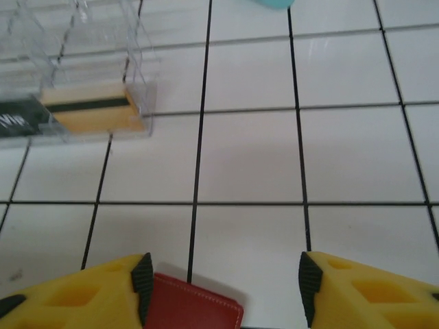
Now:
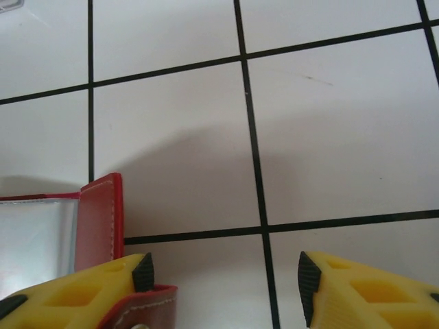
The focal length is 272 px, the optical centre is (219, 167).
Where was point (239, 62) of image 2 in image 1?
[302, 207]
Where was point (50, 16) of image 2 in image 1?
[169, 147]
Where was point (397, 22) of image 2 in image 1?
[409, 199]
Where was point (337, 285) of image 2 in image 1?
on the gripper
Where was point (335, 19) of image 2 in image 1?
[368, 189]
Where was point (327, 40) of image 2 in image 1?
[363, 202]
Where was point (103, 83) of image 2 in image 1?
[204, 203]
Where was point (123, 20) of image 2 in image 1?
[222, 161]
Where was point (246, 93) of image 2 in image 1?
[306, 230]
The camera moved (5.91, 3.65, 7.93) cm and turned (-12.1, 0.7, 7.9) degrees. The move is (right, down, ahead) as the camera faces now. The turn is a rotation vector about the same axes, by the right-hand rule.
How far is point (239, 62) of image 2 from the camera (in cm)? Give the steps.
Same point in image 1: (302, 207)
Lens distortion: small
Without the rotation = (302, 207) rotated by (12.1, -0.7, -7.9) degrees = (299, 138)
Parallax in y = 138 - 62 = 76 px
Pixels from centre = 138 - 167 = -29 px
Depth = (focal length · move down - pixels from centre · move ahead) / parallax = (272 · 3.65 - (-29) · 7.93) / 76 = (992.8 - (-229.97)) / 76 = 1222.77 / 76 = 16.1 cm
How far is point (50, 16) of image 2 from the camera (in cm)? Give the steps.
Same point in image 1: (169, 147)
Lens distortion: small
Without the rotation = (169, 147) rotated by (12.1, -0.7, -7.9) degrees = (157, 95)
Parallax in x = 157 - 50 = 107 px
Pixels from centre = 157 - 219 = -62 px
Depth = (focal length · move right - pixels from centre · move ahead) / parallax = (272 · 5.91 - (-62) · 7.93) / 107 = (1607.52 - (-491.66)) / 107 = 2099.18 / 107 = 19.6 cm
